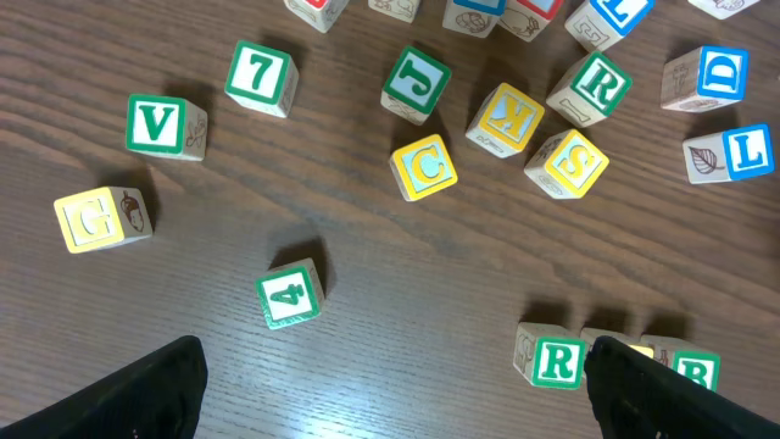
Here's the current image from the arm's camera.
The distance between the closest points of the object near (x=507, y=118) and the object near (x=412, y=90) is 2.3 cm.
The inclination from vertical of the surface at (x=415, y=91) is 88 degrees.
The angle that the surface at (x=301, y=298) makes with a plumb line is 89 degrees.
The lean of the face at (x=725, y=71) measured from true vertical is 89 degrees.
